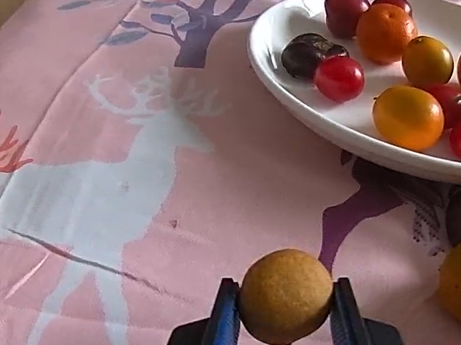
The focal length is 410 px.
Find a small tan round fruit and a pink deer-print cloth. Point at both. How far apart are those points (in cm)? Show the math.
Small tan round fruit: at (286, 297), depth ≈ 10.9 cm
Pink deer-print cloth: at (56, 185), depth ≈ 19.9 cm
Gap in the image plane ≈ 12.8 cm
Depth gap = 19.9 - 10.9 = 9.0 cm
Distance = sqrt(gap in the image plane^2 + depth gap^2) = sqrt(12.8^2 + 9.0^2) = 15.6 cm
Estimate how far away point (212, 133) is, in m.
0.238
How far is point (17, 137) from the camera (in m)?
0.224
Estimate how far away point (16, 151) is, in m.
0.215
